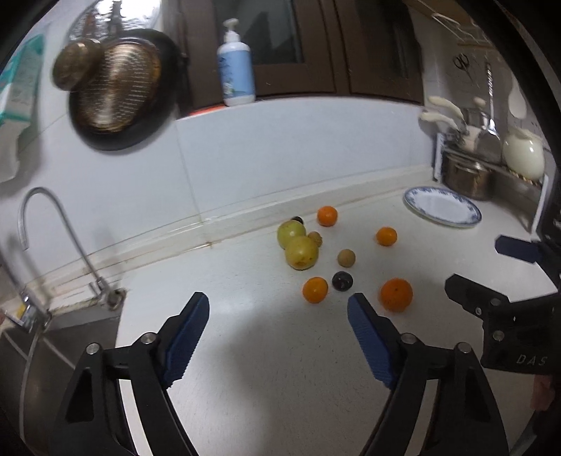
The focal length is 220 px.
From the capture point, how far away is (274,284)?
29.7 cm

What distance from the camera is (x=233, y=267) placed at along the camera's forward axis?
1.115 ft

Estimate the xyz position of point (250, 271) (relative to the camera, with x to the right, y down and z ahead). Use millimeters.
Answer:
(-42, 53, 327)

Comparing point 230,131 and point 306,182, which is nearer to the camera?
point 230,131

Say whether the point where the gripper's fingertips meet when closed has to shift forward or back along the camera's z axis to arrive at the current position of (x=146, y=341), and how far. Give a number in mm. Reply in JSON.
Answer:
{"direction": "back", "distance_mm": 63}

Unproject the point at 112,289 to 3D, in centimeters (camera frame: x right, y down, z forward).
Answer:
(-30.3, 9.5, 29.9)

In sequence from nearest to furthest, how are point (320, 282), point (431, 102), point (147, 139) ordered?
1. point (320, 282)
2. point (147, 139)
3. point (431, 102)

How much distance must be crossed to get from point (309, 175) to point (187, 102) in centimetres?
29.3

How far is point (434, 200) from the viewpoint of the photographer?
1.447 feet

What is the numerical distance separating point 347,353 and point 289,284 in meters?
0.128

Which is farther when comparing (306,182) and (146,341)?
(306,182)

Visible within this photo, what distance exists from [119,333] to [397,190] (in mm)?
683

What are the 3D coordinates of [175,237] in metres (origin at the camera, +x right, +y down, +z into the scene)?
(-0.194, 0.001, 0.378)

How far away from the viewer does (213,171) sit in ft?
1.178

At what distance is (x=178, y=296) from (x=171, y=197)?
177mm

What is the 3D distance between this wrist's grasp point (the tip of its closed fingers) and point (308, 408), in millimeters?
125

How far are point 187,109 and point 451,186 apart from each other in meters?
0.725

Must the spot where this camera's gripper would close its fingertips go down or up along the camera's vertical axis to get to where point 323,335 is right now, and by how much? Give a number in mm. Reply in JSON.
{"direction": "down", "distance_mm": 74}

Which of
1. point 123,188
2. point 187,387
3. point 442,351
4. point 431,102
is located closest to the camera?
point 442,351

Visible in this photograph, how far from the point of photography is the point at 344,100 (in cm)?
36.7

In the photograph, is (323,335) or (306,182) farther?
(306,182)

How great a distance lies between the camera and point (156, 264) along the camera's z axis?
1.220 ft

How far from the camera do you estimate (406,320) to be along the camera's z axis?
0.683ft

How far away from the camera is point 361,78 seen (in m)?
0.409

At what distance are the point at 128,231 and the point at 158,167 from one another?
0.467 feet

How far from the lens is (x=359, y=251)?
1.082ft

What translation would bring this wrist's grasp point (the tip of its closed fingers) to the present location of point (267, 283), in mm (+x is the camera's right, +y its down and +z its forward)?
(-15, 31, 170)
